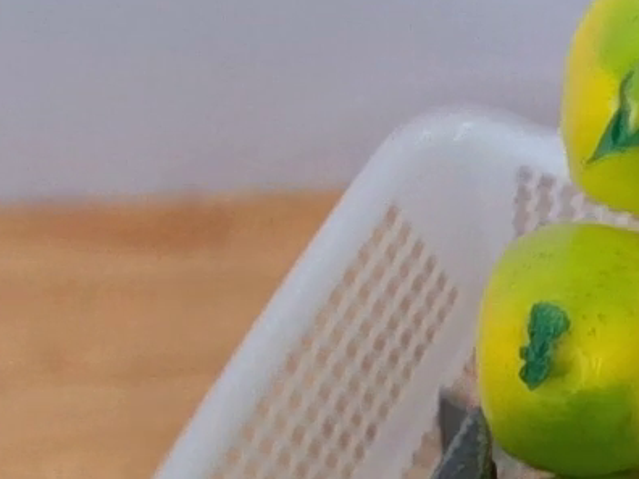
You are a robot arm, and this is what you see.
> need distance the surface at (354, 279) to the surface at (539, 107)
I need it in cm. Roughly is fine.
roughly 12 cm
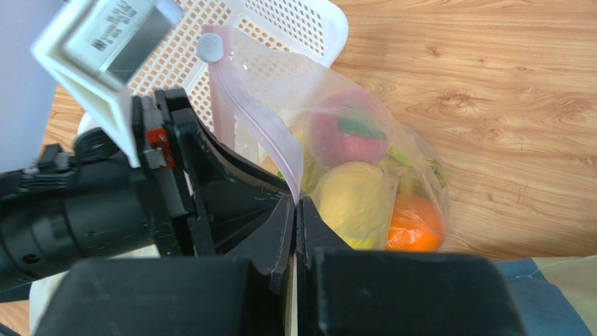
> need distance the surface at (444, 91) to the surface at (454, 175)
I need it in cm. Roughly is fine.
roughly 11 cm
